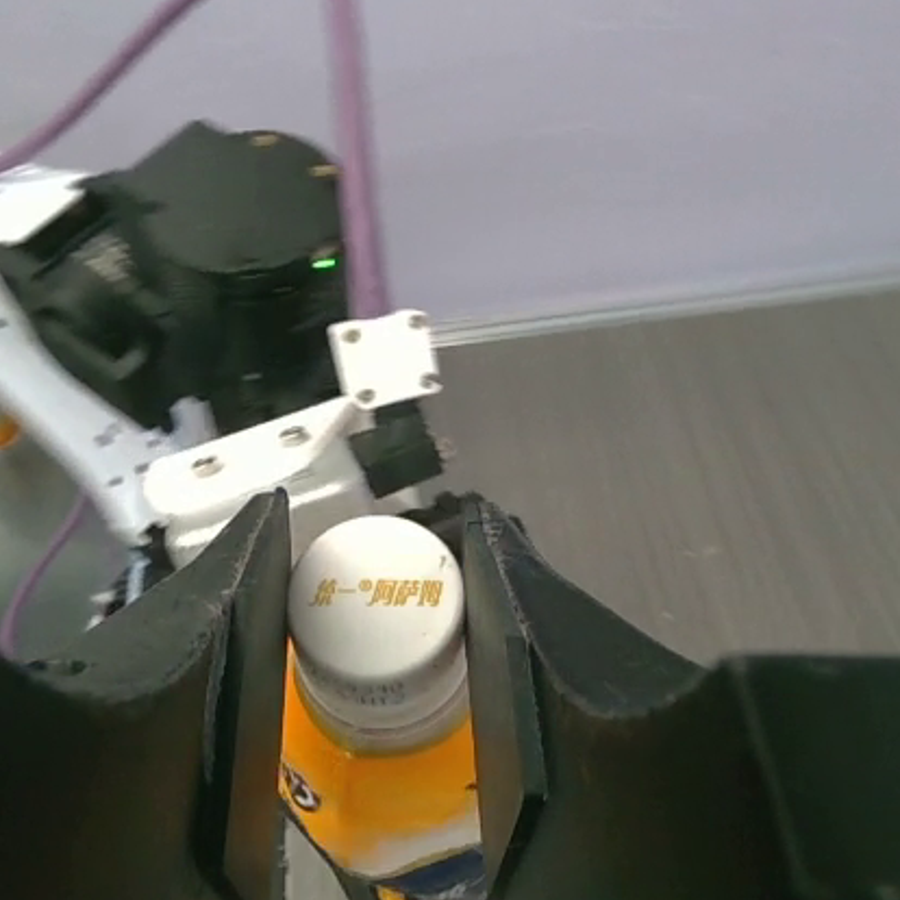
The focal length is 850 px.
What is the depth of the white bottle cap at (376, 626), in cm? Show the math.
Actual span ≈ 3.4 cm
Endpoints: (371, 516), (381, 731)
Apparent span = √((381 - 371)² + (731 - 516)²) = 215 px
Distance = focal length × actual span / apparent span = 850 × 3.4 / 215 = 13.4 cm
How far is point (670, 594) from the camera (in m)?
0.64
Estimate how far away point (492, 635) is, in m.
0.11
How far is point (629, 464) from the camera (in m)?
0.71
